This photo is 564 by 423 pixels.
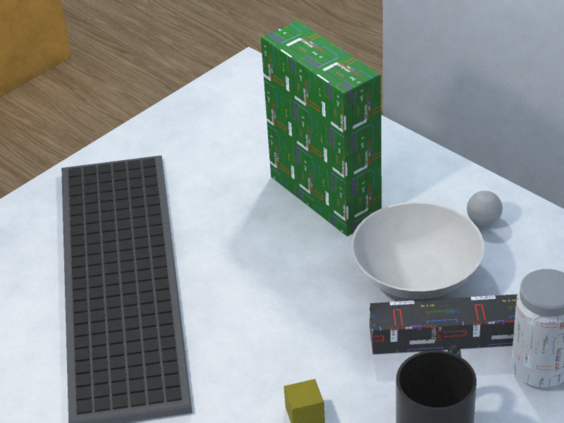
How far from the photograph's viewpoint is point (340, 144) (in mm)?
1581

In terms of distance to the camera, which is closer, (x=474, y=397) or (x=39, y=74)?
(x=474, y=397)

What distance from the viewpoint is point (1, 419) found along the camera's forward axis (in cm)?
147.5

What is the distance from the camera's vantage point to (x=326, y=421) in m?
1.449

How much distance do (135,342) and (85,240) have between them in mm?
190

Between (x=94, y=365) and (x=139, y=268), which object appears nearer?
(x=94, y=365)

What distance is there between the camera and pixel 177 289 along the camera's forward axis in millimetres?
1594

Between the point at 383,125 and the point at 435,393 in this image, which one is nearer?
the point at 435,393

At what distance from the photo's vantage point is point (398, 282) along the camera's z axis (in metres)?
1.596

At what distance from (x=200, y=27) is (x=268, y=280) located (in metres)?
2.185

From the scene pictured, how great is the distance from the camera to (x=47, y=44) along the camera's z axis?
3553 millimetres

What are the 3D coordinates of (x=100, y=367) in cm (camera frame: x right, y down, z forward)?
(-19.7, 17.0, 150.1)

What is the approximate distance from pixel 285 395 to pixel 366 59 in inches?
86.91

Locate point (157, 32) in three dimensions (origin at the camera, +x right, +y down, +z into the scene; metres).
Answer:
(-0.334, -0.482, 3.709)

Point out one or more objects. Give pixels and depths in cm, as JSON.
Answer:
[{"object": "mug", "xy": [436, 388], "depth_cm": 142.6}, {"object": "ball", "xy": [484, 208], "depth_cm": 163.9}]

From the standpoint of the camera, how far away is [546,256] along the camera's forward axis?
162.3 centimetres

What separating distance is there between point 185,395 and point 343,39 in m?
2.277

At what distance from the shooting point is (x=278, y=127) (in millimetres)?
1684
